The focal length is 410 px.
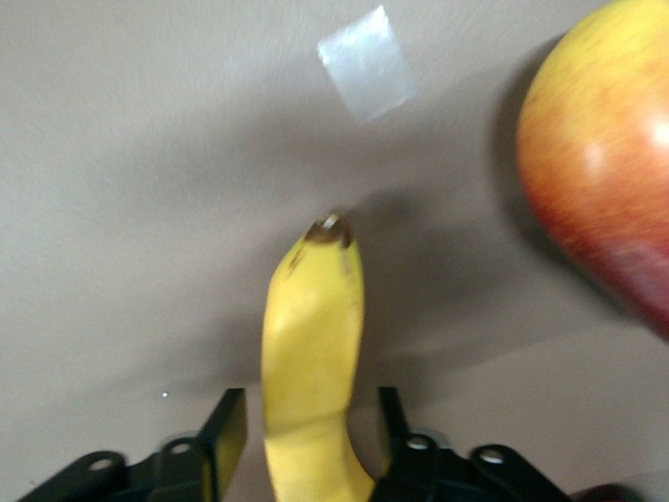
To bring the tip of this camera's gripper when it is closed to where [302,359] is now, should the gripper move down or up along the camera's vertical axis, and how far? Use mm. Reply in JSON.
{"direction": "up", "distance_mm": 26}

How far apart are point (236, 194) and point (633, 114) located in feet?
0.411

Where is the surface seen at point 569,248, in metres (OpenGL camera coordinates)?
(0.073, 0.002, -0.127)

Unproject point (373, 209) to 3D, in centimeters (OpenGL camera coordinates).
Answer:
(1.4, 1.8, -15.7)

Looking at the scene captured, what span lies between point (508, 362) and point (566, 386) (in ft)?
0.103

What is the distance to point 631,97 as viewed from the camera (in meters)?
0.100

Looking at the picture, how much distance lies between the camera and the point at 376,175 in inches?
5.99

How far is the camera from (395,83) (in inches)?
5.54

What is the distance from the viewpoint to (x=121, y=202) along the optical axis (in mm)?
156

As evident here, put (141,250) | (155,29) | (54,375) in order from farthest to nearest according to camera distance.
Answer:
(54,375)
(141,250)
(155,29)

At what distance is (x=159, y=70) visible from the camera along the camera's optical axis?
0.139 meters

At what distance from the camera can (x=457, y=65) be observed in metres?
0.138

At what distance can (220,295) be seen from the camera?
170mm

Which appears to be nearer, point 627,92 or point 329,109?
point 627,92

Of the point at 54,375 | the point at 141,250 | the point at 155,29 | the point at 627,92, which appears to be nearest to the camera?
the point at 627,92

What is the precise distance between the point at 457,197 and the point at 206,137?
0.315 feet

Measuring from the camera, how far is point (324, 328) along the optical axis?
14.0 cm

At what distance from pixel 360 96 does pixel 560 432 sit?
18.1 centimetres

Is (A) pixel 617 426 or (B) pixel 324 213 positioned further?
(A) pixel 617 426

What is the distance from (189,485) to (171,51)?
132mm

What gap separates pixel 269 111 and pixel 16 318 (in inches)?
5.58

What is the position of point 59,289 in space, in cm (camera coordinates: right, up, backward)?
(-11.7, -1.4, -16.8)

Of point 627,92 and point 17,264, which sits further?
point 17,264

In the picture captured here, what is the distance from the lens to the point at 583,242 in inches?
4.73

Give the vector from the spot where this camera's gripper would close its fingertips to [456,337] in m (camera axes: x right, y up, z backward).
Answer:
(0.062, 0.027, -0.012)

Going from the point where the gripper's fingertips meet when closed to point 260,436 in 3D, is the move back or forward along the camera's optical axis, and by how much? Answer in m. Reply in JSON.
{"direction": "forward", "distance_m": 0.032}

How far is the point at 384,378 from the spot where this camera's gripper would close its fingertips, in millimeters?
38
